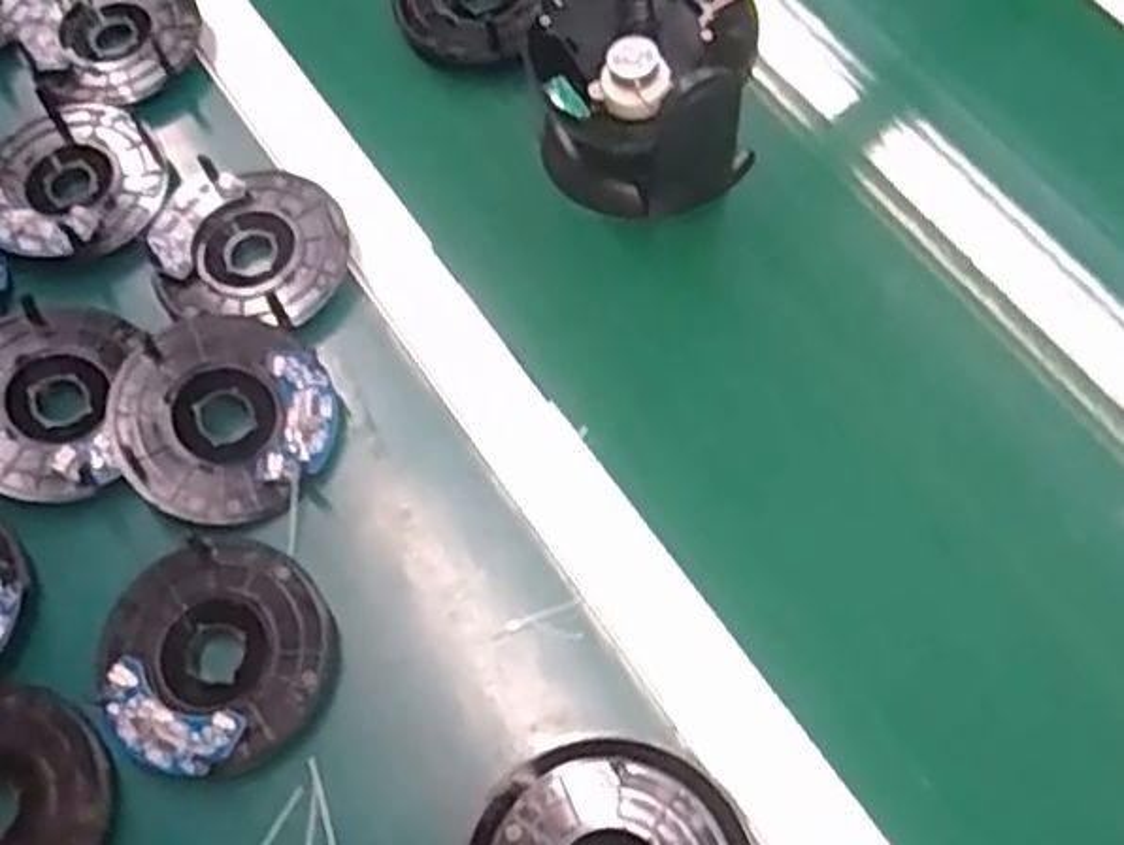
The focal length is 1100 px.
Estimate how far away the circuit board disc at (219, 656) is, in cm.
48.5
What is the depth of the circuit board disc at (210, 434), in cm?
52.9
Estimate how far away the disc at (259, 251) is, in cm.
57.3
